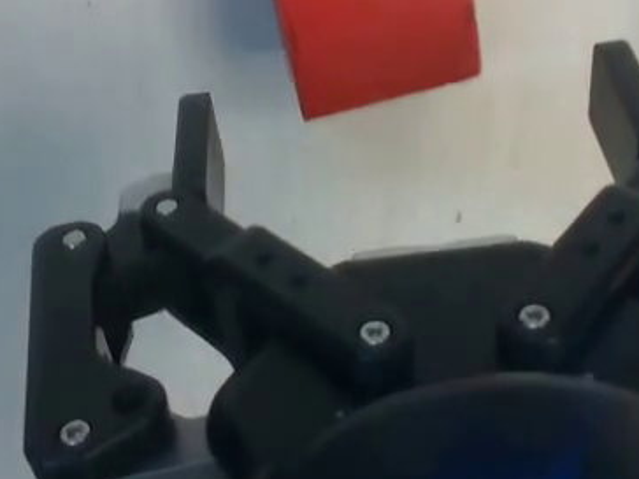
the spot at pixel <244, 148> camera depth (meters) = 0.347
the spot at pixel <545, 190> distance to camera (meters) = 0.372
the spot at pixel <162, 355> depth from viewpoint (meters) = 0.388
